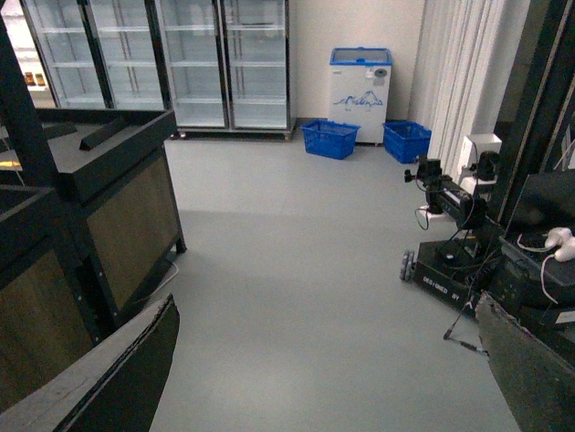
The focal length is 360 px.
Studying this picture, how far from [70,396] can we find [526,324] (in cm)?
9.6

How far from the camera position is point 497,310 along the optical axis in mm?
91

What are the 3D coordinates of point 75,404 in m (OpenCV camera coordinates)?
(-0.037, 0.033, 0.062)

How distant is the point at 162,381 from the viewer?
9.1 centimetres

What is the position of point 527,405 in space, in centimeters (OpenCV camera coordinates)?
(5.4, 4.3, 8.0)

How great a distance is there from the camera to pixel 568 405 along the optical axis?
2.80 inches

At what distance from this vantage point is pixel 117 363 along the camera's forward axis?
72 mm

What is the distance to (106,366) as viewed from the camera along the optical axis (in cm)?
7.1

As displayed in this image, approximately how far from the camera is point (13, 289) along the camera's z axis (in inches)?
32.03

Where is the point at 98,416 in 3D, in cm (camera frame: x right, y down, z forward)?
(-3.5, 3.7, 6.5)

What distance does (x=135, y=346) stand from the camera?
77 mm

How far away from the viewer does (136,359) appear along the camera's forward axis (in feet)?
0.252

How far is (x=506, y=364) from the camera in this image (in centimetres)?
8.6
